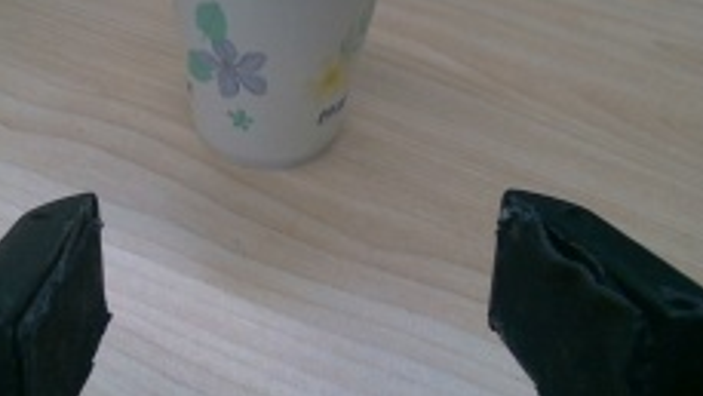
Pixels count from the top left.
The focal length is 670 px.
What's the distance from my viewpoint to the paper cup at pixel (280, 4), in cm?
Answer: 17.5 centimeters
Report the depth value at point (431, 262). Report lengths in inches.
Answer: 8.2 inches
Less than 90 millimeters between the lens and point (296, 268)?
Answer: Nope
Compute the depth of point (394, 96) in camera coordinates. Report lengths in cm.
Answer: 26.3 centimeters
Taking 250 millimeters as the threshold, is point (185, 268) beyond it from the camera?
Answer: Nope
